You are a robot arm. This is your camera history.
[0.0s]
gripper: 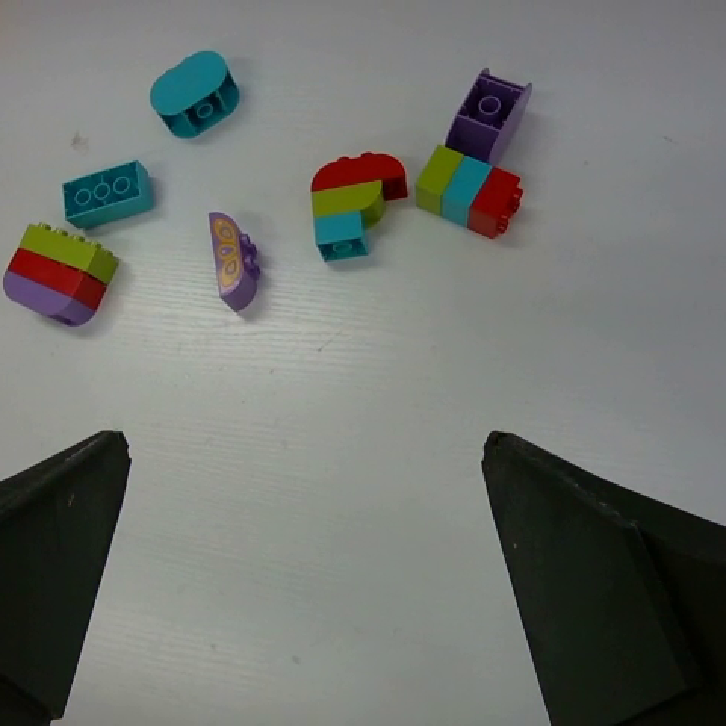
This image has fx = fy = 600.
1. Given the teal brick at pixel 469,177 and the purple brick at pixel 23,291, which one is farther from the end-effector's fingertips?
The purple brick
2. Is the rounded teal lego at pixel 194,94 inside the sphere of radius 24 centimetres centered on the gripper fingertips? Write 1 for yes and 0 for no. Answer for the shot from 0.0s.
0
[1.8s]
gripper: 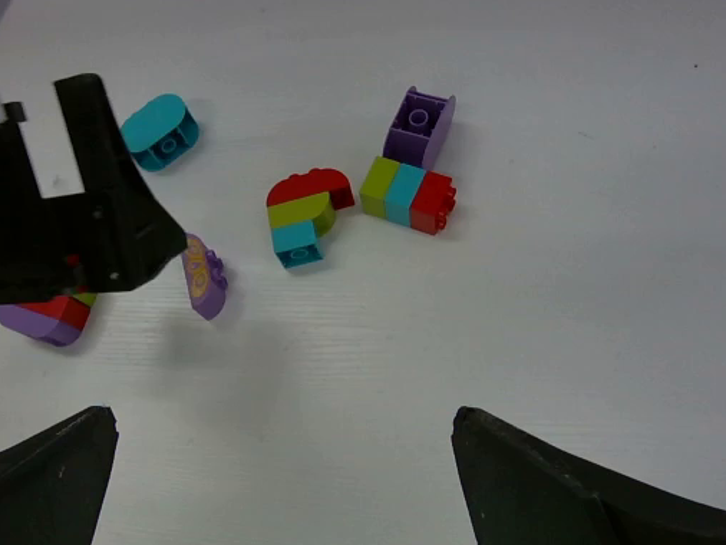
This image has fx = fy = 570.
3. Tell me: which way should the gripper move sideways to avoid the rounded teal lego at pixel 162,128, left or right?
Right
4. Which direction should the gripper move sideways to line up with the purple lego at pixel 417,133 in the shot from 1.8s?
Right
